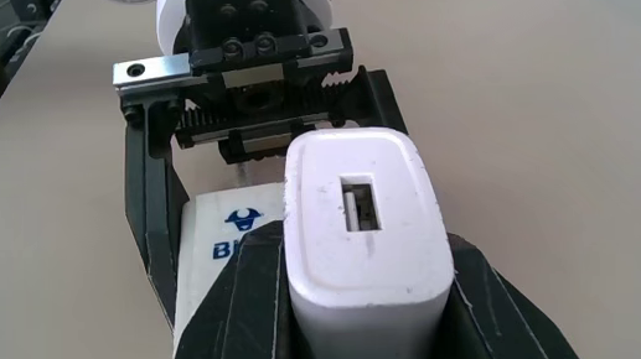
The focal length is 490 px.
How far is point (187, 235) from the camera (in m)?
0.134
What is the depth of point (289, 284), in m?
0.068
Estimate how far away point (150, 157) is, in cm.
14.2
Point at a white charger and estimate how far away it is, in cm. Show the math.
Position in the image: (366, 270)
Edges: (290, 292), (454, 278)
Span in the image = sqrt((454 - 290)^2 + (292 - 278)^2) = 165 px
Physical span: about 2.2 cm
Distance = focal length * physical span / span in the image = 490 * 2.2 / 165 = 6.5 cm
